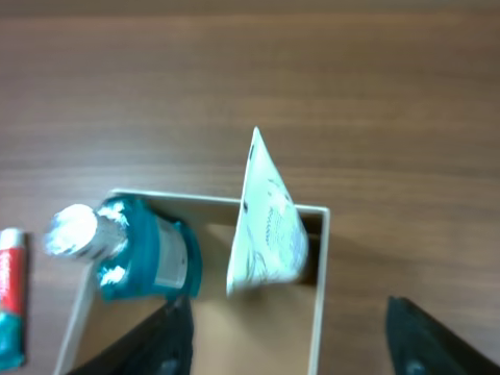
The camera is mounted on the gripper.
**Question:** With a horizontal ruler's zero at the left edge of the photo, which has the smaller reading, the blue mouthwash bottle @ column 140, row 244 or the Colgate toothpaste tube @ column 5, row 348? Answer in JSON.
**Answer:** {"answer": "the Colgate toothpaste tube"}

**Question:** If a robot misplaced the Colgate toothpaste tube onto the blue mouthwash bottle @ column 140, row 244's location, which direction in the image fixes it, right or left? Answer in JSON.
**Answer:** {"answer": "left"}

